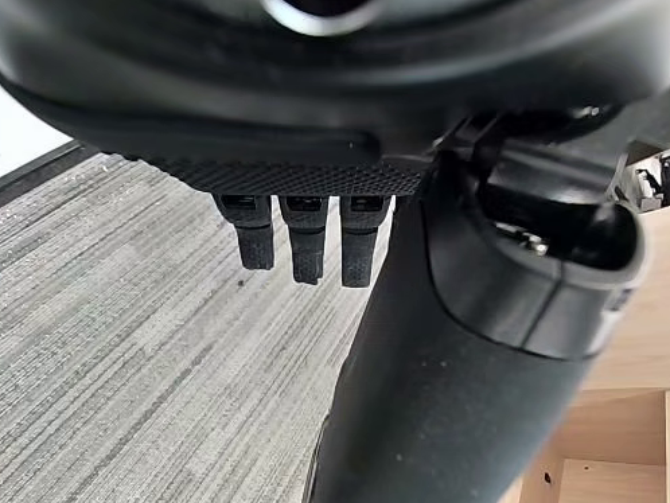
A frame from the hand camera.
From this vantage point, how far off is the surface at column 67, row 281?
a: 333 mm
b: 106 mm
c: 187 mm
d: 591 mm
d
In terms of depth, which comes first from the camera: the surface at column 144, row 144 or the surface at column 288, row 336?
a: the surface at column 144, row 144
b: the surface at column 288, row 336
a
The surface at column 288, row 336 is how far from the surface at column 28, row 300?
a: 250 mm
b: 430 mm
c: 145 mm
d: 740 mm
b
What's the distance to the surface at column 22, row 88 from the camera position?
a: 58 mm
b: 41 mm
a
Which is closer: the surface at column 133, row 211, the surface at column 49, row 444?
a: the surface at column 49, row 444
b: the surface at column 133, row 211
a
